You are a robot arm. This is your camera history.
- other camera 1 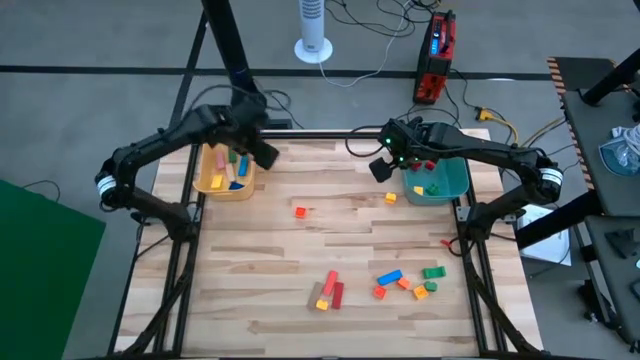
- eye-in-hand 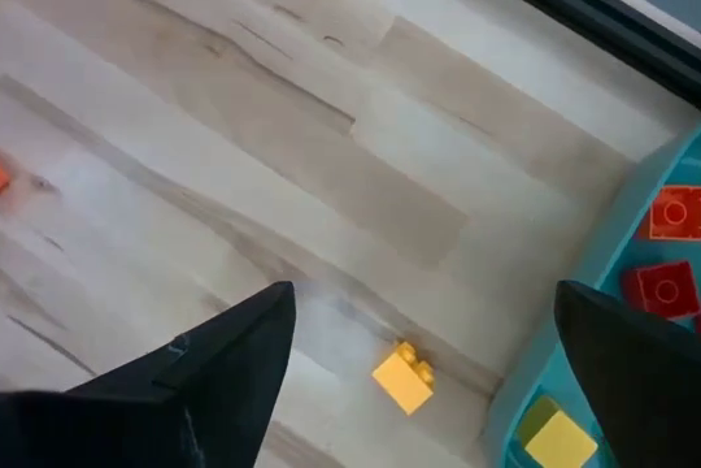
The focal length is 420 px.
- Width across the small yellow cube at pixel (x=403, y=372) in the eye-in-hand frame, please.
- About 1.3 in, judging by the image.
